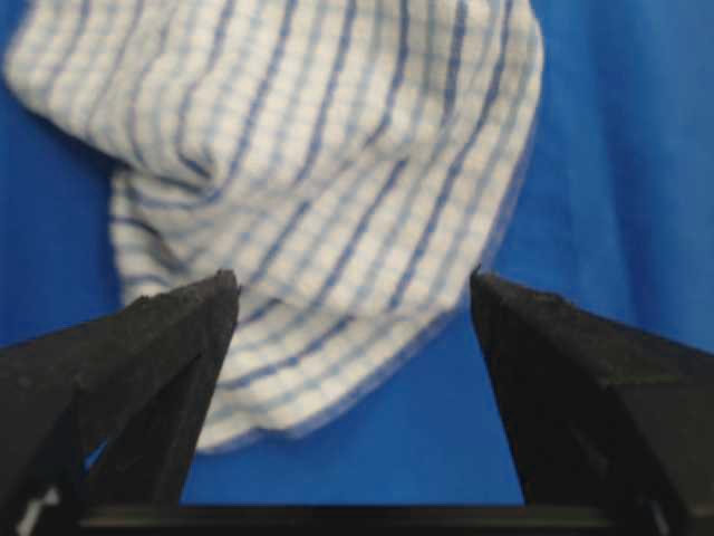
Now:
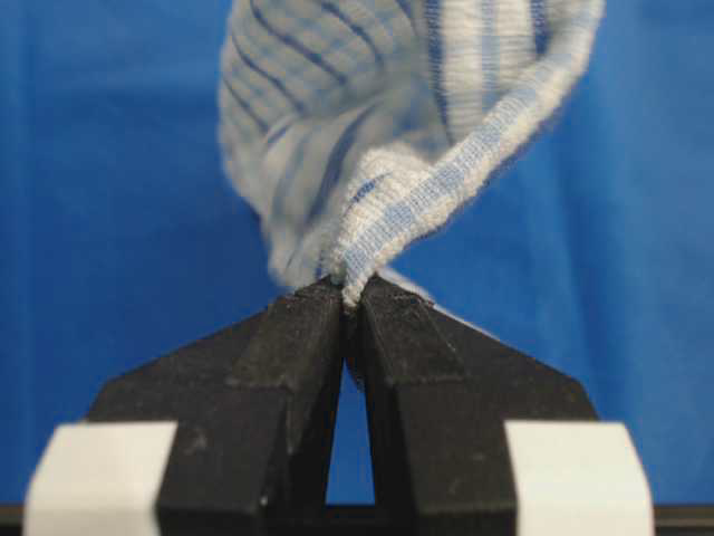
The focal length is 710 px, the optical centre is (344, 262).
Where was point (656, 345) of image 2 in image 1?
[710, 312]
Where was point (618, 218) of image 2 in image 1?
[671, 166]
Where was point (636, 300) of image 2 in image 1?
[689, 261]
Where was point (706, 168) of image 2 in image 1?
out of view
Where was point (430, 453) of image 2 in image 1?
on the gripper
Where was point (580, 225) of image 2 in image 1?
[627, 173]
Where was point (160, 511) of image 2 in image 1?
on the gripper
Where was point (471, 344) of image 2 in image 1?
on the gripper
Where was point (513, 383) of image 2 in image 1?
on the gripper
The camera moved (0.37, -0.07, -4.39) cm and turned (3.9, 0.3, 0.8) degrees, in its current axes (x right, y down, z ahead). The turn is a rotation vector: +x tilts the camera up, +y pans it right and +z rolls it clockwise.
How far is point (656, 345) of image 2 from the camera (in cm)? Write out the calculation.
In image 1: (710, 312)
Lens distortion: small
Without the rotation = (710, 312) rotated by (-3.9, -0.3, -0.8) degrees = (709, 356)
Disparity in x = 709 - 656 = 53 px
Pixels from centre = 709 - 344 = 365 px
Depth = (focal length * move right - pixels from centre * move ahead) / disparity = (710 * 0.37 - 365 * (-4.39)) / 53 = (262.7 - (-1602.35)) / 53 = 1865.05 / 53 = 35.2 cm
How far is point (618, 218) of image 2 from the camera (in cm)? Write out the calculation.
In image 1: (671, 166)
Lens distortion: small
Without the rotation = (671, 166) rotated by (-3.9, -0.3, -0.8) degrees = (663, 211)
Disparity in x = 663 - 618 = 45 px
Pixels from centre = 663 - 344 = 319 px
Depth = (focal length * move right - pixels from centre * move ahead) / disparity = (710 * 0.37 - 319 * (-4.39)) / 45 = (262.7 - (-1400.41)) / 45 = 1663.11 / 45 = 37.0 cm
